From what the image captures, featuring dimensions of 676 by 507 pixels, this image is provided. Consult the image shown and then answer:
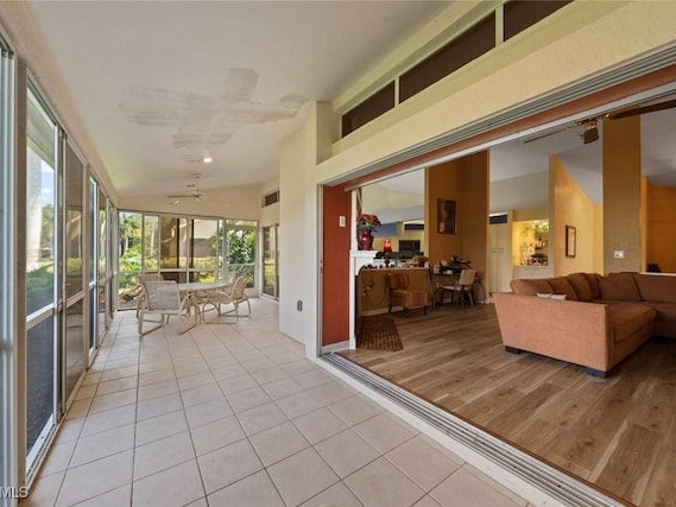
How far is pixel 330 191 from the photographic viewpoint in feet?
11.0

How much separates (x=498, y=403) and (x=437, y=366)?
29.1 inches

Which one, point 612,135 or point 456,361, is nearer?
point 456,361

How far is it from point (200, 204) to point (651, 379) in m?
7.90

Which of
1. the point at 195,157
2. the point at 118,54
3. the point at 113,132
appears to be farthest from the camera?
the point at 195,157

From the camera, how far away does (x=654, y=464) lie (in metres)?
1.66

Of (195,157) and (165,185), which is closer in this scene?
(195,157)

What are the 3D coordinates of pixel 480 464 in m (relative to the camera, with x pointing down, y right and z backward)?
(1.21, 0.81, -1.67)

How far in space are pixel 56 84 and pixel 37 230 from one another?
0.99 metres

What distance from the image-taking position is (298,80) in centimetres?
262

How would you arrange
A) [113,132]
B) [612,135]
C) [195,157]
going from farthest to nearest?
[612,135] > [195,157] > [113,132]

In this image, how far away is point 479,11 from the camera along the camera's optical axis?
185 centimetres

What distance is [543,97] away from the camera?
147 cm

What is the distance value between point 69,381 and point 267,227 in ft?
18.2

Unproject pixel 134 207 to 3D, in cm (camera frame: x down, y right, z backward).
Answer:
(-102, -448, -605)

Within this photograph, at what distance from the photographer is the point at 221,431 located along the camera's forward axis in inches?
75.5

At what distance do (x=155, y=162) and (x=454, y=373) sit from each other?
4.73 metres

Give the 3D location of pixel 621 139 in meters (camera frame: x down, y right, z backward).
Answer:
(-1.93, 4.78, -5.01)

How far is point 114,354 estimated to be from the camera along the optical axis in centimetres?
331

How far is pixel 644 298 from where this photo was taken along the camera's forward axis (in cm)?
443

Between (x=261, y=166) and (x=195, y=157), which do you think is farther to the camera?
(x=261, y=166)

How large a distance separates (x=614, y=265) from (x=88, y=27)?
7.20 m

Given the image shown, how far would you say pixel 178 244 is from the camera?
6.74 metres
